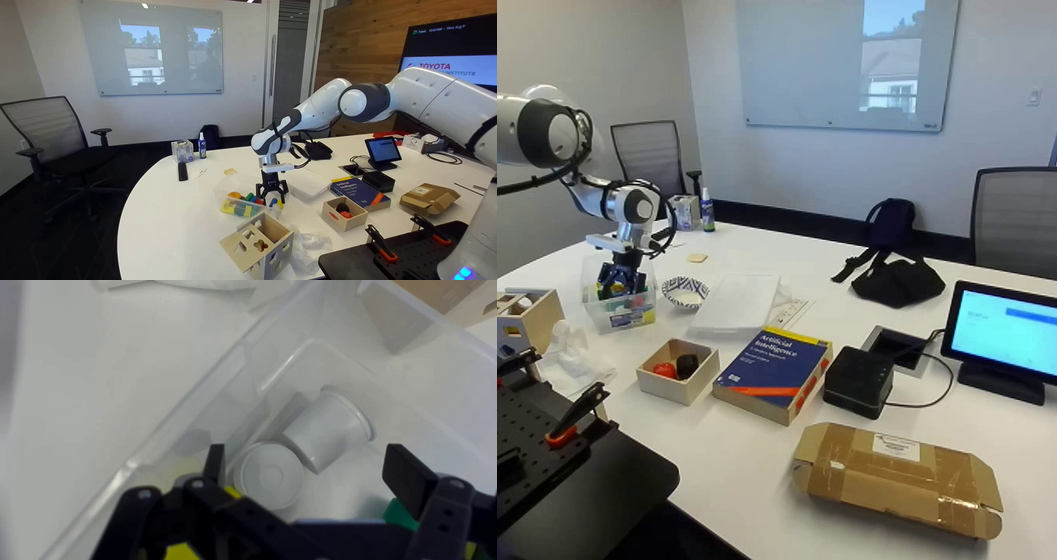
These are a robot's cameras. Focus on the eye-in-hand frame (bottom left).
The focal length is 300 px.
1. Along the viewing direction, how far away is point <109, 299>, in millimeters?
253
2. For this image, determine the depth of the small white cup at pixel <328, 429>. (in millimeters)
190
3. In terms of distance from the camera, does the green block at pixel <399, 514> exceed point <144, 308>?
No
4. Point <42, 448> — depth, in millimeters?
224
5. checking depth order, point <319, 462> or point <220, 490> nearer the camera?
point <220, 490>
6. Going by depth from the camera, is point <188, 345> the nearer one relative to point <219, 545>?
No
